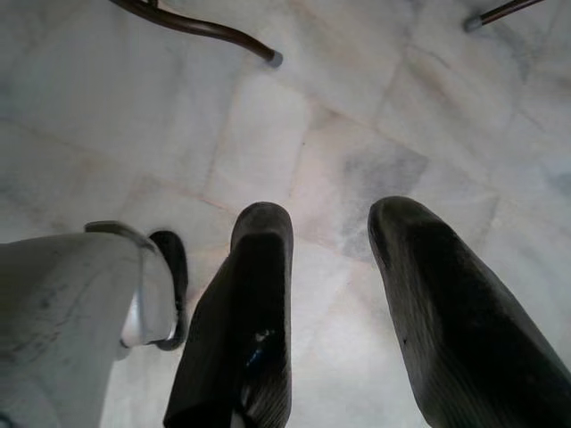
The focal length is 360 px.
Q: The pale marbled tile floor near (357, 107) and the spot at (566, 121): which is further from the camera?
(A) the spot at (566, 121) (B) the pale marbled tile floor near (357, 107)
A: A
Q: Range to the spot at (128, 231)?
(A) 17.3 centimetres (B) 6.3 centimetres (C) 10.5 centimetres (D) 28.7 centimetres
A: D
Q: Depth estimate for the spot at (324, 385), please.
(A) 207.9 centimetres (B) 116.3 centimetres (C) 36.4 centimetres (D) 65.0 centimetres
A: D
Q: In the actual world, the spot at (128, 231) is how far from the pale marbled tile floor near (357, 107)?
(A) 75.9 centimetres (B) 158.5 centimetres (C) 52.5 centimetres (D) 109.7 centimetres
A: C
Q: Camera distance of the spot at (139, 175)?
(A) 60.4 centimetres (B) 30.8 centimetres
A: A
